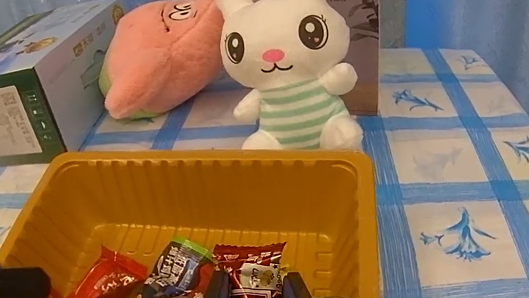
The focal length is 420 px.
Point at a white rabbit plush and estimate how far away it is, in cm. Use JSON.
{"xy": [285, 45], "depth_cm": 34.1}
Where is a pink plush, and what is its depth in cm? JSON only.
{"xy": [162, 58], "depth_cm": 44.2}
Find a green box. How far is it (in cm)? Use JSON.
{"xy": [23, 100], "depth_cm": 41.2}
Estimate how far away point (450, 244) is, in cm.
30.8
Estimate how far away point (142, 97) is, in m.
0.43
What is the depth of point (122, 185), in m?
0.34
